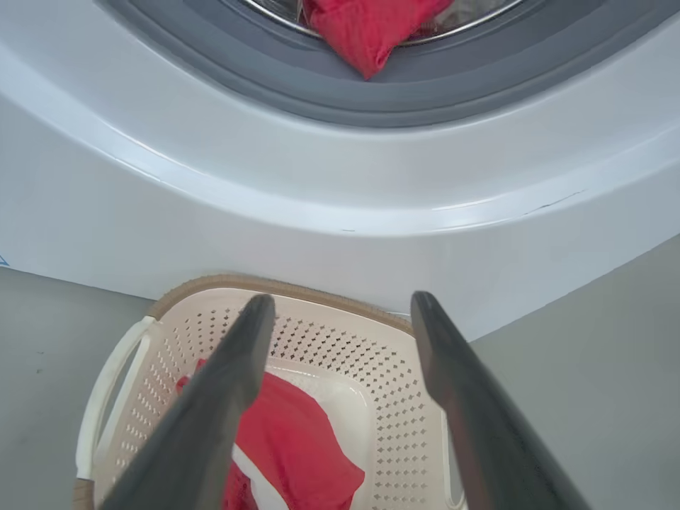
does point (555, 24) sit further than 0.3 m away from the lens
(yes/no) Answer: No
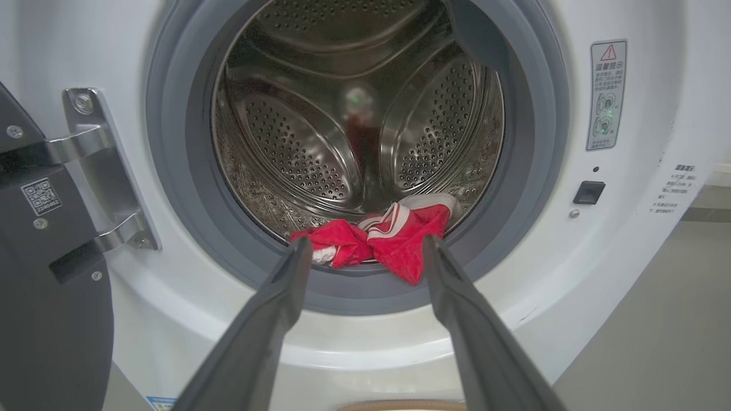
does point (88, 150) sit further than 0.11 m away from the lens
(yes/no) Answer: Yes
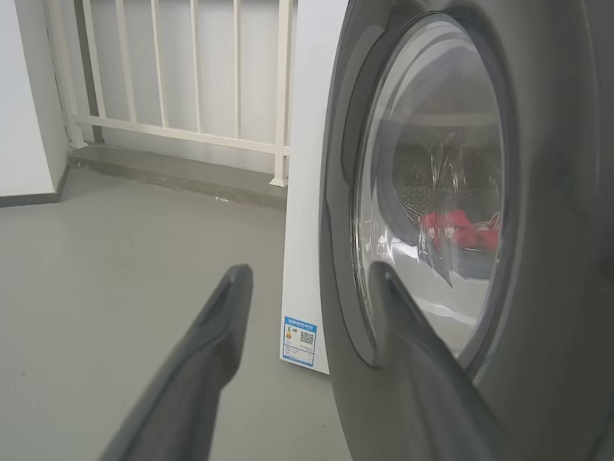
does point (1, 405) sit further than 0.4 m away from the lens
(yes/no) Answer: Yes
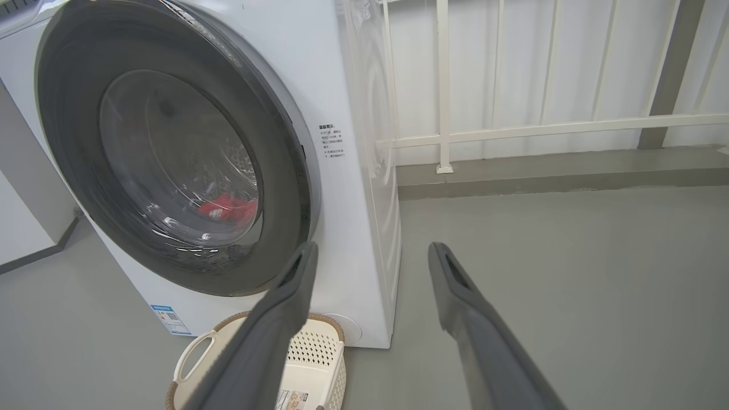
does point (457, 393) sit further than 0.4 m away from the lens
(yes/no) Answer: Yes
